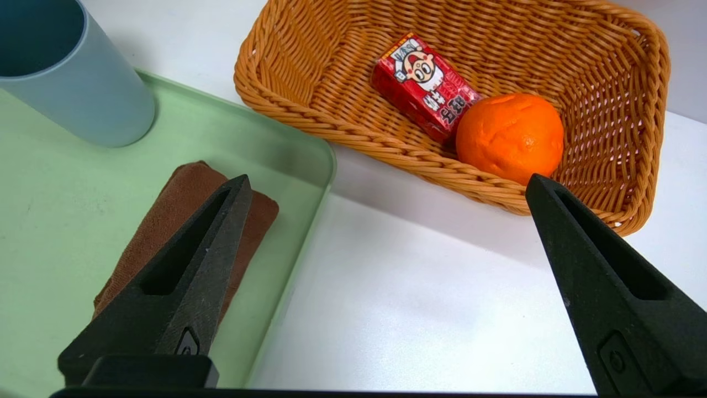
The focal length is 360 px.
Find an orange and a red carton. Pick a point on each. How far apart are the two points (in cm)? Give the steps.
Orange: at (509, 131), depth ≈ 24.8 cm
Red carton: at (416, 79), depth ≈ 30.1 cm
Difference across the image ≈ 7.8 cm
Depth difference = 30.1 - 24.8 = 5.3 cm
Total distance = √(difference across the image² + depth difference²) = √(7.8² + 5.3²) = 9.4 cm
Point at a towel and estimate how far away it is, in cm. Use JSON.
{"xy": [197, 180], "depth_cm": 24.3}
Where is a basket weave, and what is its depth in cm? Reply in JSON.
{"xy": [575, 51], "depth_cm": 31.2}
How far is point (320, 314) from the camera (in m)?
0.281
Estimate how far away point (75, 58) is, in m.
0.215
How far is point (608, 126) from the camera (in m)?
0.284
